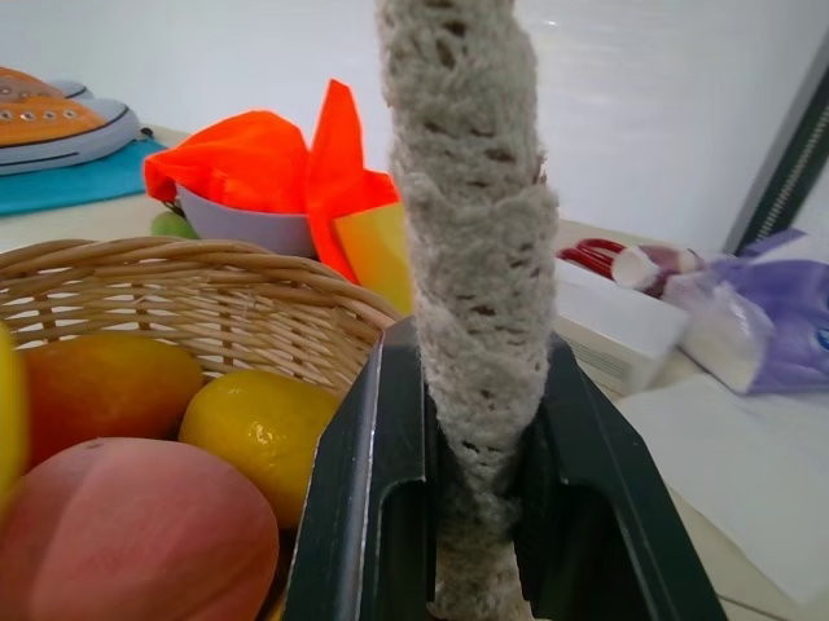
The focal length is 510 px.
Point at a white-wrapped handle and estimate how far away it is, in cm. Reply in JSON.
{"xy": [472, 259], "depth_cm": 5.6}
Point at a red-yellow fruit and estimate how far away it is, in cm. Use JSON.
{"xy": [104, 383], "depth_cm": 19.1}
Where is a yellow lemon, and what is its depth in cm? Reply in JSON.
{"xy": [253, 427], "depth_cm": 18.0}
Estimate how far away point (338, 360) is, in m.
0.200
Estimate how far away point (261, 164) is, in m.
0.366
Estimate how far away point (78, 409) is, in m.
0.182
